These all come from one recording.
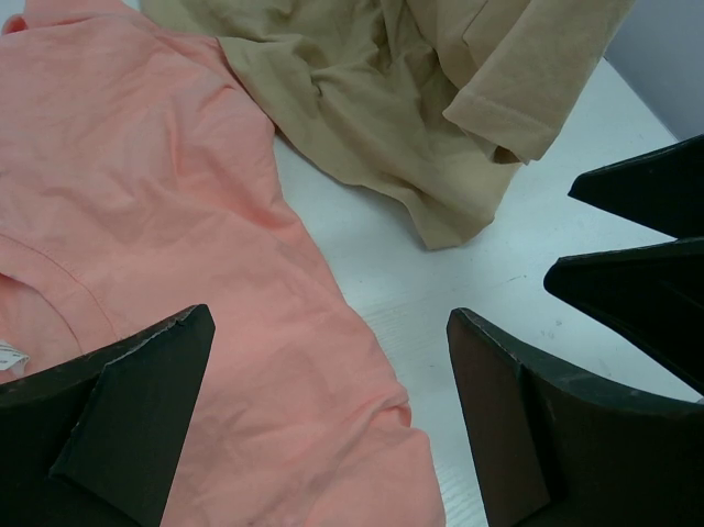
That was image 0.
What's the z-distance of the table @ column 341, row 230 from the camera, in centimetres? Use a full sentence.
From where the picture was taken, the table @ column 341, row 230 is about 35.6 cm away.
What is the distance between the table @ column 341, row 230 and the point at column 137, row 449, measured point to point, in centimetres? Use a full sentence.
Taking depth into account, the table @ column 341, row 230 and the point at column 137, row 449 are 27.1 cm apart.
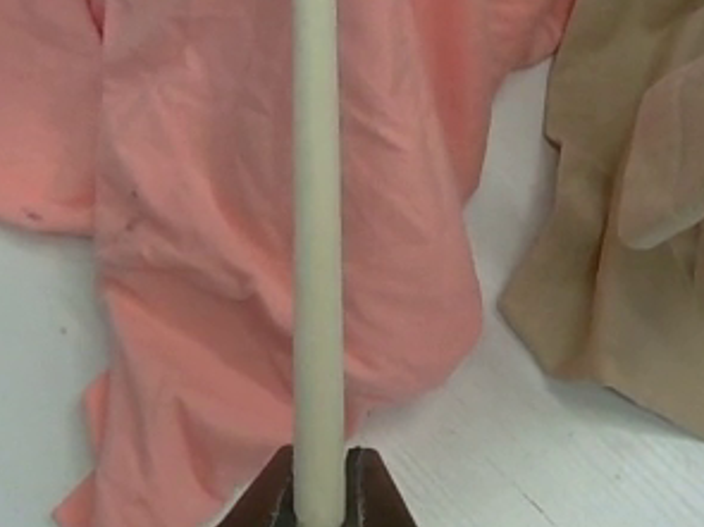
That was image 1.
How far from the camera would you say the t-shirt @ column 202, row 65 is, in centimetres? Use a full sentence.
From the viewpoint of this photo, the t-shirt @ column 202, row 65 is 36.4 cm away.
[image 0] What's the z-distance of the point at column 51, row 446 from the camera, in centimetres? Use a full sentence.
The point at column 51, row 446 sits 7.1 cm from the camera.
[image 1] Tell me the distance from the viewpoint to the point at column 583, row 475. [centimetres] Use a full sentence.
The z-distance from the camera to the point at column 583, row 475 is 37.3 cm.
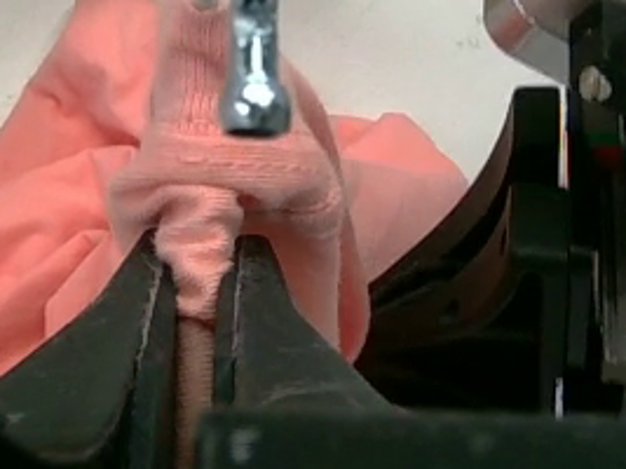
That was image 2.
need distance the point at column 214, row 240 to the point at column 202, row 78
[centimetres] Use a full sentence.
The point at column 214, row 240 and the point at column 202, row 78 are 2.2 cm apart.
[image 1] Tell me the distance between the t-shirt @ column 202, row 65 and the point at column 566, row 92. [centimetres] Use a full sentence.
Going straight from the t-shirt @ column 202, row 65 to the point at column 566, row 92 covers 16.7 cm.
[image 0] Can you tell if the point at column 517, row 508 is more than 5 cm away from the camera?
yes
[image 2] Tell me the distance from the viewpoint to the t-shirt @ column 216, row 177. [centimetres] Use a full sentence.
The depth of the t-shirt @ column 216, row 177 is 12.4 cm.
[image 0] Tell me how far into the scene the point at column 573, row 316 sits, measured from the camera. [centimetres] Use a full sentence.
As far as I can tell, the point at column 573, row 316 is 37.7 cm from the camera.
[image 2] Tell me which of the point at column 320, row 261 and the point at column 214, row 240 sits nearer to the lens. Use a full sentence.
Comparing the point at column 320, row 261 with the point at column 214, row 240, the nearer to the camera is the point at column 214, row 240.
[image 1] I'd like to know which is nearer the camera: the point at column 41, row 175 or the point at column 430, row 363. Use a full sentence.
Between the point at column 41, row 175 and the point at column 430, row 363, the one that comes first in depth is the point at column 430, row 363.
